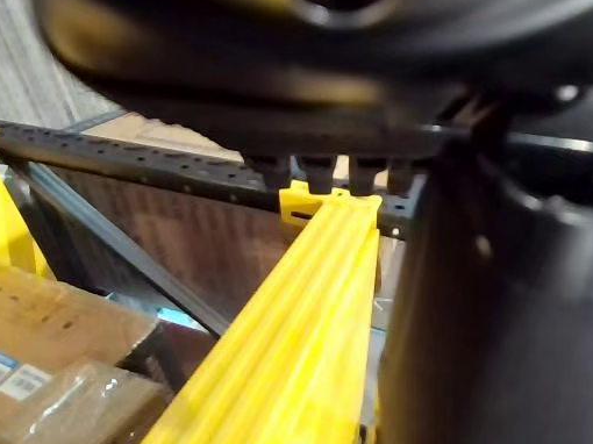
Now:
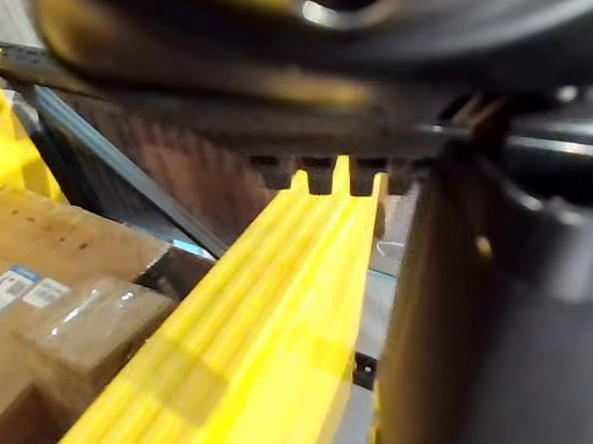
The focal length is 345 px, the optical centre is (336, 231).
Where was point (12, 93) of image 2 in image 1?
[4, 168]
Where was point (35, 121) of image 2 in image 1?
[26, 193]
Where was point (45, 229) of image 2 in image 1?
[29, 308]
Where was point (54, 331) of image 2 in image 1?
[31, 429]
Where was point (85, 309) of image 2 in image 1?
[66, 401]
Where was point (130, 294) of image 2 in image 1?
[115, 381]
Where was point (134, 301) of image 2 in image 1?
[118, 390]
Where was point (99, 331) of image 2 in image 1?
[79, 428]
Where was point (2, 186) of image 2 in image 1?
out of view
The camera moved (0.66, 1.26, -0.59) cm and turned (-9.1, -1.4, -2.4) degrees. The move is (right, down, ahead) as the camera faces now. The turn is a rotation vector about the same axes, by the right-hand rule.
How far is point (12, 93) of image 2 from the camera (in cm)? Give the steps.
In image 1: (4, 168)
Lens distortion: small
Without the rotation = (4, 168) rotated by (9.1, 1.4, 2.4) degrees = (9, 97)
Parallax in y = 97 − 93 = 4 px, too small to triangulate
Depth by eye ≈ 49.0 cm
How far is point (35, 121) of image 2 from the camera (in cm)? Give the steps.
In image 1: (26, 193)
Lens distortion: small
Without the rotation = (26, 193) rotated by (9.1, 1.4, 2.4) degrees = (34, 124)
Parallax in y = 124 − 121 = 3 px, too small to triangulate
Depth by eye ≈ 52.6 cm
